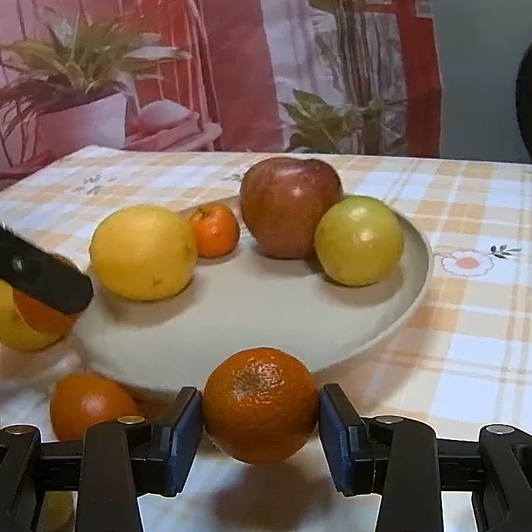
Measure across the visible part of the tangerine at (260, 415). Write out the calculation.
Real span ≈ 3.3 cm
Edge pixels: (260, 348), (260, 464)
Apparent span = 464 − 348 = 116 px
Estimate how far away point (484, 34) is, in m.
1.285
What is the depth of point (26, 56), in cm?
63.0
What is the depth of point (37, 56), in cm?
63.8
